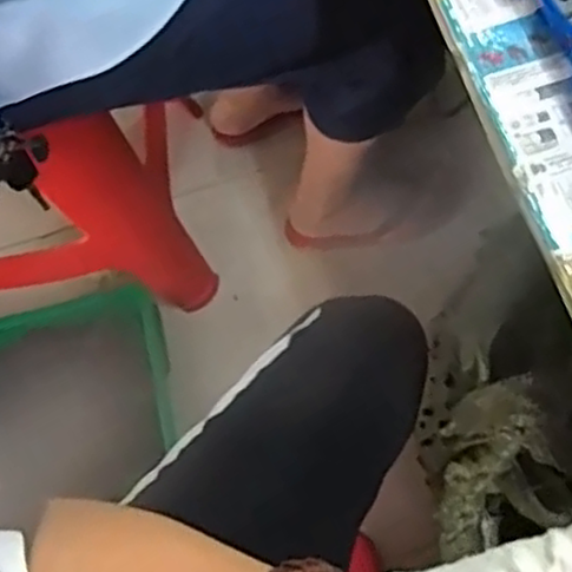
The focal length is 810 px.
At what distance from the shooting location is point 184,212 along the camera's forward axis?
1.238 metres

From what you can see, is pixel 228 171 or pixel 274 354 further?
pixel 228 171

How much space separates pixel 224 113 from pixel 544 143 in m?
0.849

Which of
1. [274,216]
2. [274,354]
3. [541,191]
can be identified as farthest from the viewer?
[274,216]

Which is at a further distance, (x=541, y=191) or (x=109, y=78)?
(x=109, y=78)

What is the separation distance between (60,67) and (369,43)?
295 mm

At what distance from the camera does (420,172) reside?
3.783 feet

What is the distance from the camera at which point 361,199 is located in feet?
3.867

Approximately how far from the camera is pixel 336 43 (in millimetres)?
794

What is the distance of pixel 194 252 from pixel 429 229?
1.112ft

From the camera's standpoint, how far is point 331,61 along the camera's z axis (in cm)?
80.8

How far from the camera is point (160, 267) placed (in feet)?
3.705

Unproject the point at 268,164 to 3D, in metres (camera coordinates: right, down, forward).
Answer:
(-0.026, -0.192, 1.263)

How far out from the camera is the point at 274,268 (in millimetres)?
1207

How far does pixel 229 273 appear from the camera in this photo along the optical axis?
1.207 metres

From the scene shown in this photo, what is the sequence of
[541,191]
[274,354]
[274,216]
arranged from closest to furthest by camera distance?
[541,191], [274,354], [274,216]

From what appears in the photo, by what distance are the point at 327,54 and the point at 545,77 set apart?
38.4 cm

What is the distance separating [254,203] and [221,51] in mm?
447

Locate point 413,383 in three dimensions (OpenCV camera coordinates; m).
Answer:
(0.107, 0.080, 0.677)

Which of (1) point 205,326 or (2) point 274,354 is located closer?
(2) point 274,354

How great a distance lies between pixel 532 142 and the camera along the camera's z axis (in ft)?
1.441

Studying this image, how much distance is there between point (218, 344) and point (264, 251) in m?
0.150

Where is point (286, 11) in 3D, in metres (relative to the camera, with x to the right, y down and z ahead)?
(0.000, -0.267, 0.767)
